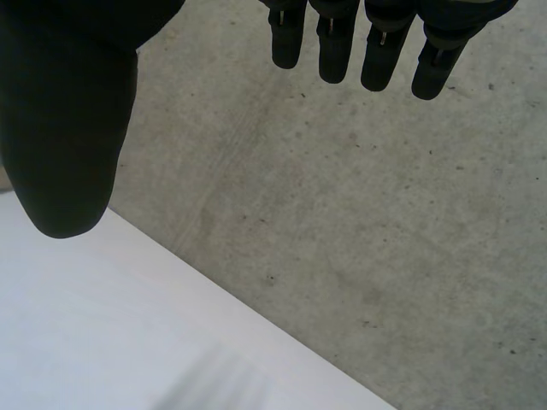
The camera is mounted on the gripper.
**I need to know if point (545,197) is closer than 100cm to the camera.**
yes

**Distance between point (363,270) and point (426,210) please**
About 16.1cm.

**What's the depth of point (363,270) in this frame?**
It's about 64.6cm away.

